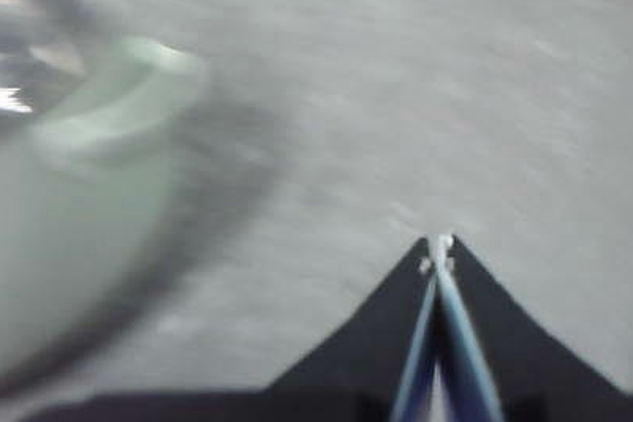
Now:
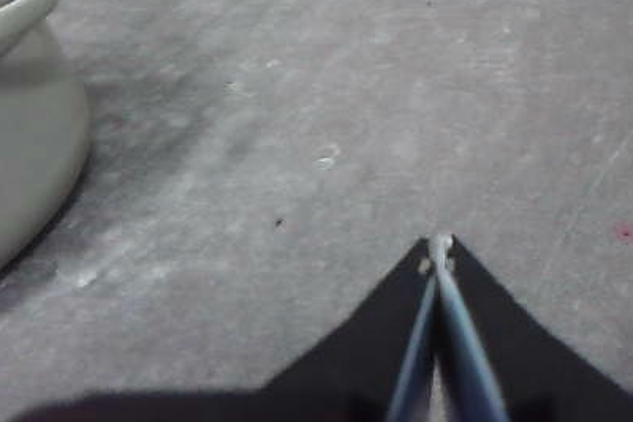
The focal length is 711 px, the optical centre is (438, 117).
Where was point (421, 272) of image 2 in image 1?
on the gripper
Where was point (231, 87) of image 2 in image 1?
[305, 125]
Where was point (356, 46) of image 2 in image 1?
[425, 96]
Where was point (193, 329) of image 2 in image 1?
hidden
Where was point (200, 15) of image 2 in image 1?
[274, 31]
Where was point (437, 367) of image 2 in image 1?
on the gripper
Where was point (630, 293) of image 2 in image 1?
out of view
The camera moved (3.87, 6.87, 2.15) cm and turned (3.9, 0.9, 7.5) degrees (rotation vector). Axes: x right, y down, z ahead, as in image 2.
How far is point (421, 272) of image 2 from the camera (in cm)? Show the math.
Same point in image 1: it moves with the camera, so can't triangulate
Depth ≈ 11.0 cm
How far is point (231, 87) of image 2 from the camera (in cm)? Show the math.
Same point in image 1: (305, 125)
Lens distortion: small
Without the rotation = (305, 125) rotated by (-3.9, -0.9, -7.5) degrees = (298, 192)
Parallax in y = 192 - 87 = 105 px
Pixels from centre = 192 - 117 = 75 px
Depth = (focal length * move down - pixels from centre * move ahead) / parallax = (711 * 6.87 - 75 * 2.15) / 105 = (4884.57 - 161.25) / 105 = 4723.32 / 105 = 45.0 cm
